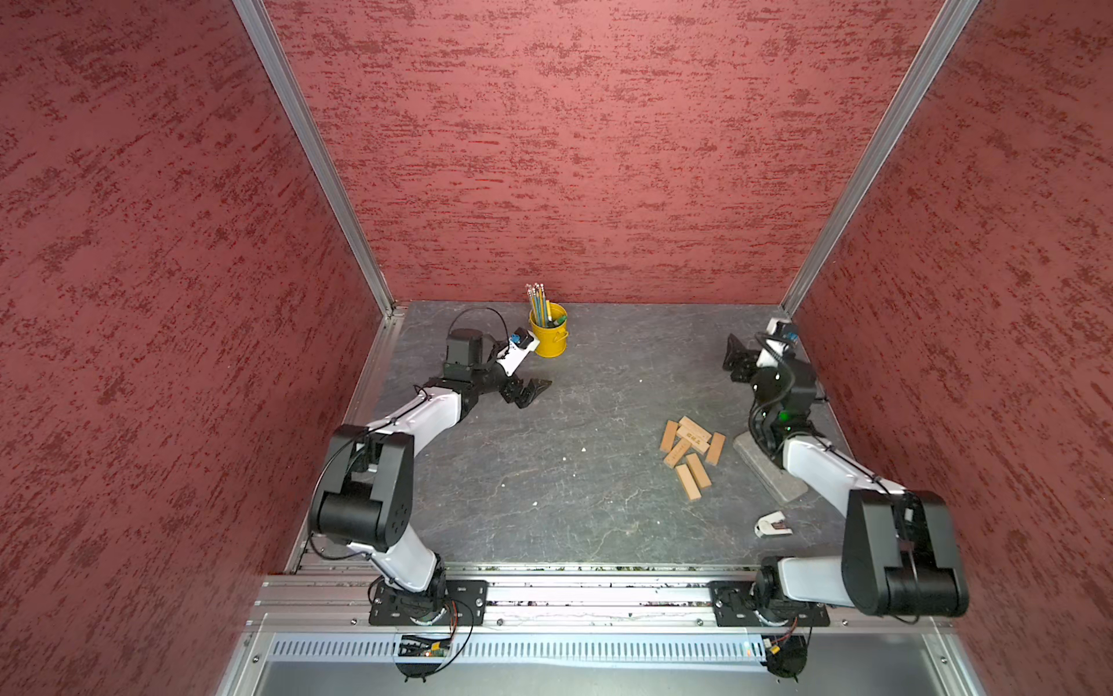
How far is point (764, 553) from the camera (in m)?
0.818
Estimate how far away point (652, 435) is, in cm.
97.4
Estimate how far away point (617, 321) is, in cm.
120.6
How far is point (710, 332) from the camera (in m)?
1.186
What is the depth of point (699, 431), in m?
0.969
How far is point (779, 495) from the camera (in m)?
0.860
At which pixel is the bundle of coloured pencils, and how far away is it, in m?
(542, 311), 1.053 m
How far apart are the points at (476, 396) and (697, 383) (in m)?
0.591
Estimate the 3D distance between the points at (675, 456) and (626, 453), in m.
0.108
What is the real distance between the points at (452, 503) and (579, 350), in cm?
49.5
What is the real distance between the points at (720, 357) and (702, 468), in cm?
33.8
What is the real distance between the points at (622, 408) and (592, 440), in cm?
11.3
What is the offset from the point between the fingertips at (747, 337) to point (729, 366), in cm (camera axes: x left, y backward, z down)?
5.7, 5.1, 5.6
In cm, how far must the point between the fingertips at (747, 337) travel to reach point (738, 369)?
10.9
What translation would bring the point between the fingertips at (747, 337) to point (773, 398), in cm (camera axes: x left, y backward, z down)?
3.0, 17.2, 10.3
